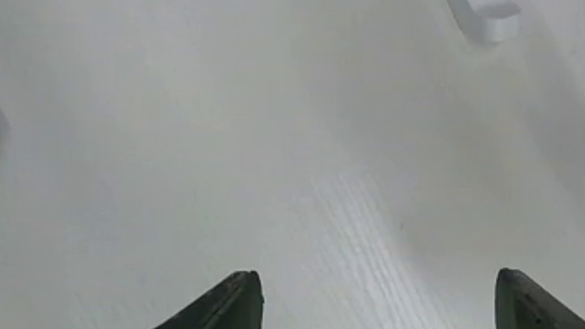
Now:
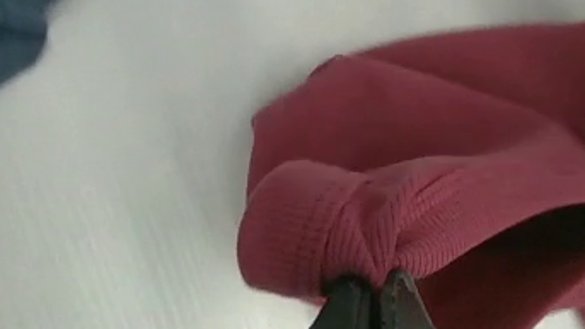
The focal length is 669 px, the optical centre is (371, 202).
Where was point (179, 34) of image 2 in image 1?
[89, 185]
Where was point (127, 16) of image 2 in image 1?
[37, 176]
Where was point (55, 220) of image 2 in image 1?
out of view
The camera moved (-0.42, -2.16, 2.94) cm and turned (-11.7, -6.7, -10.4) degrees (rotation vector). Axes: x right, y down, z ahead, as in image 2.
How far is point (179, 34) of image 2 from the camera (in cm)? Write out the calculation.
In image 1: (89, 185)
Lens distortion: small
Without the rotation = (89, 185) rotated by (11.7, 6.7, 10.4) degrees = (189, 6)
Disparity in y = 6 − 34 = -28 px
Pixels from centre = 6 − 202 = -196 px
Depth = (focal length × move down − pixels from centre × move ahead) / disparity = (669 × (-2.16) − (-196) × 2.94) / (-28) = (-1445.04 − (-576.24)) / (-28) = -868.8 / (-28) = 31.0 cm
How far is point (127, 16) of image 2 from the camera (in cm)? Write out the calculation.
In image 1: (37, 176)
Lens distortion: small
Without the rotation = (37, 176) rotated by (11.7, 6.7, 10.4) degrees = (141, -12)
Disparity in y = -12 − 16 = -28 px
Pixels from centre = -12 − 202 = -214 px
Depth = (focal length × move down − pixels from centre × move ahead) / disparity = (669 × (-2.16) − (-214) × 2.94) / (-28) = (-1445.04 − (-629.16)) / (-28) = -815.88 / (-28) = 29.1 cm
